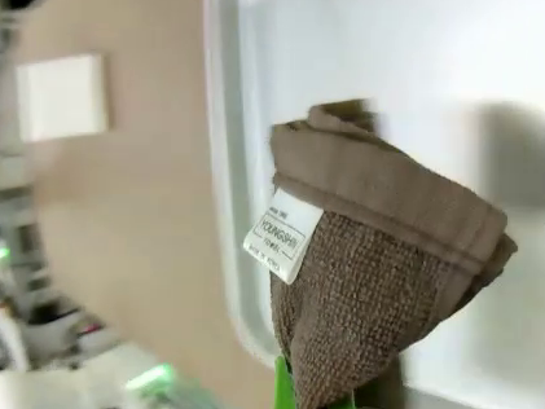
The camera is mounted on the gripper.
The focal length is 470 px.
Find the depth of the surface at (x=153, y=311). From the lens, the surface at (x=153, y=311) is about 61.7 centimeters away.
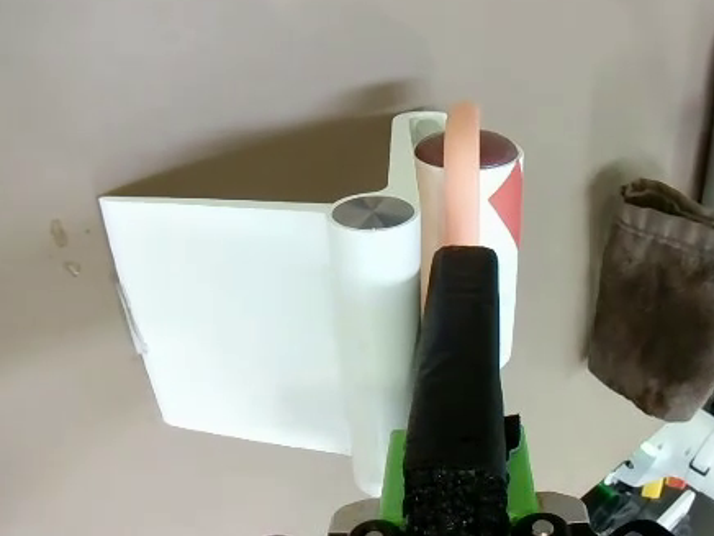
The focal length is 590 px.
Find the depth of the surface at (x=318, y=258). From the lens, the surface at (x=318, y=258) is about 18.0 centimeters away.
